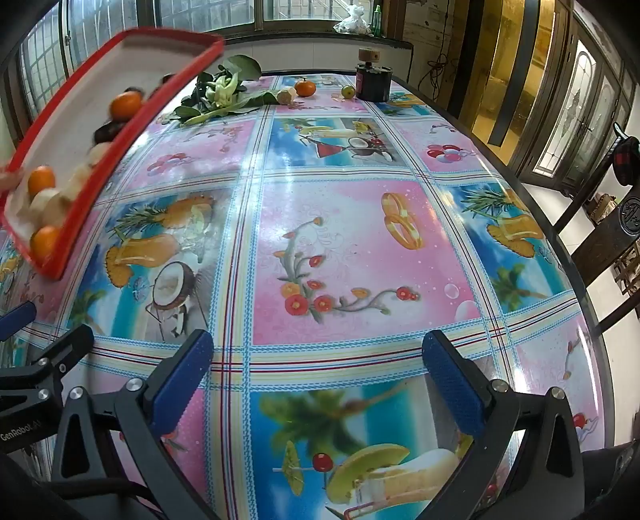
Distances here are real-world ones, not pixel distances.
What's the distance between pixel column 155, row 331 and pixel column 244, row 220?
9.2 centimeters.
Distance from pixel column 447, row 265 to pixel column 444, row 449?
10.7 centimeters.
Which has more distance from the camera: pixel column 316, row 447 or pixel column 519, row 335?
Pixel column 519, row 335.
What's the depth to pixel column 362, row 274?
13.6 centimeters.
